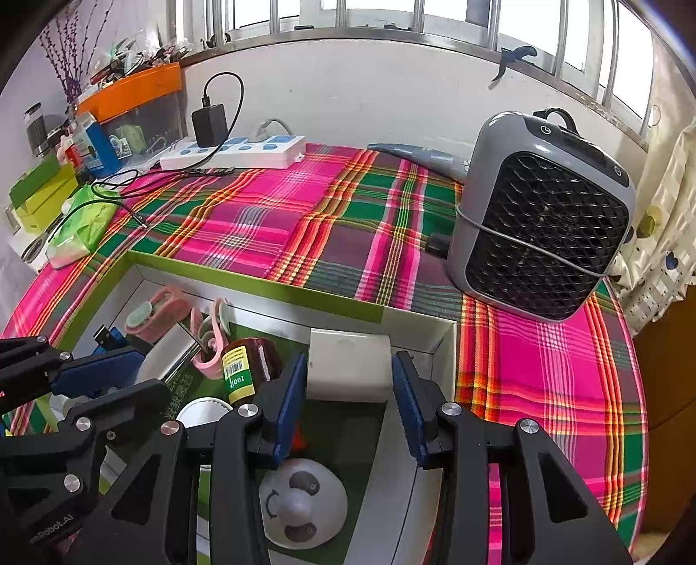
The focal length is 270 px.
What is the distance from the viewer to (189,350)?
116 millimetres

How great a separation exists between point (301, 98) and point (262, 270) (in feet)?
1.42

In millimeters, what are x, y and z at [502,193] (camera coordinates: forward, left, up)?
(117, -83, 52)

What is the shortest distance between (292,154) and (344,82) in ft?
0.74

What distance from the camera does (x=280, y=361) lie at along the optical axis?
0.12 m

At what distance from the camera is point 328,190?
0.28 m

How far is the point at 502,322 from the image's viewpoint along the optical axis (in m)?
0.17

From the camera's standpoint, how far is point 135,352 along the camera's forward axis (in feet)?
0.34

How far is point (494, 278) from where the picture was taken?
0.15 meters

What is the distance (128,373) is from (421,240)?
0.768ft

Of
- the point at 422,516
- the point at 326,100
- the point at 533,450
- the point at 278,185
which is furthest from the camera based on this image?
the point at 326,100

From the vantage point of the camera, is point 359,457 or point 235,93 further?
point 235,93

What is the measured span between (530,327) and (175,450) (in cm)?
21.9

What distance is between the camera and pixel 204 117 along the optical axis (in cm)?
29.0

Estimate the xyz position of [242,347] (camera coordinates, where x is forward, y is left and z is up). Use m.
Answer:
(0.116, 0.048, -0.025)

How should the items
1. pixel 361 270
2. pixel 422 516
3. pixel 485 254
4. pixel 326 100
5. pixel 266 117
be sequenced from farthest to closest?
pixel 266 117
pixel 326 100
pixel 361 270
pixel 485 254
pixel 422 516

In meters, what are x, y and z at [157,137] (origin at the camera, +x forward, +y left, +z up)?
(0.419, 0.429, 0.350)

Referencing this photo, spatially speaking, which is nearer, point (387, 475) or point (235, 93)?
point (387, 475)

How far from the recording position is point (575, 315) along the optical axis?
0.565 ft

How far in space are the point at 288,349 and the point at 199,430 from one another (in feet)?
0.27

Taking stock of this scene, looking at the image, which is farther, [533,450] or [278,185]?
[278,185]

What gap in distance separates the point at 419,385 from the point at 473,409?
2.55 inches

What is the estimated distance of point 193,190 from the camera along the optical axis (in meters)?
0.29
